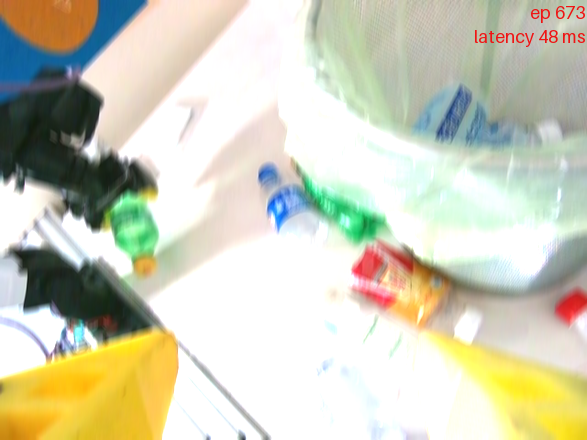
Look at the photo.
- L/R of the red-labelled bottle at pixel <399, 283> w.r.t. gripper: Right.
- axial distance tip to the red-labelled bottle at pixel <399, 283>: 22.6 centimetres.
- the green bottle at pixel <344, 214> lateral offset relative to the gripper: Right: 5.8 centimetres.
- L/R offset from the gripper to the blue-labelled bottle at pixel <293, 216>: Left: 0.2 centimetres.
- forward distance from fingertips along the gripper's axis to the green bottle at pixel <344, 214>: 31.8 centimetres.
